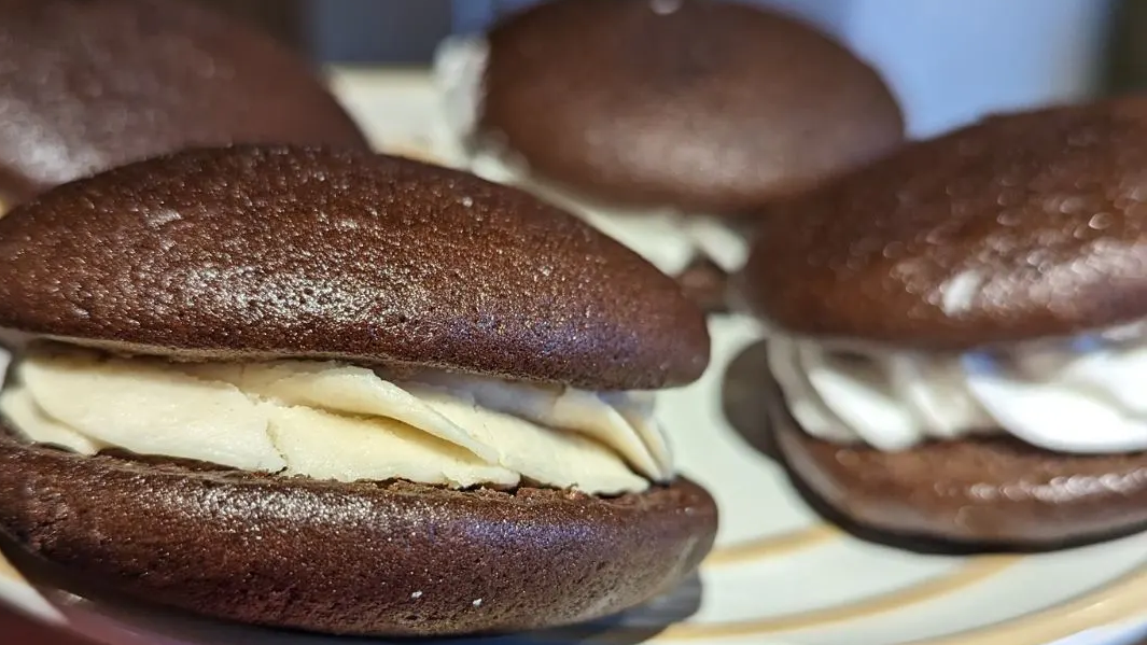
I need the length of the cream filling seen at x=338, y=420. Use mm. 68mm.
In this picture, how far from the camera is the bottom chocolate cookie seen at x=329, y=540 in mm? 176mm.
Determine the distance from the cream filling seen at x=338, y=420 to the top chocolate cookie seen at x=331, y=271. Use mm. 16mm.
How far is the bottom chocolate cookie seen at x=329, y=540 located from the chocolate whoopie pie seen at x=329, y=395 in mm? 16mm.
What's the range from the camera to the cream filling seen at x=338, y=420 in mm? 185mm.
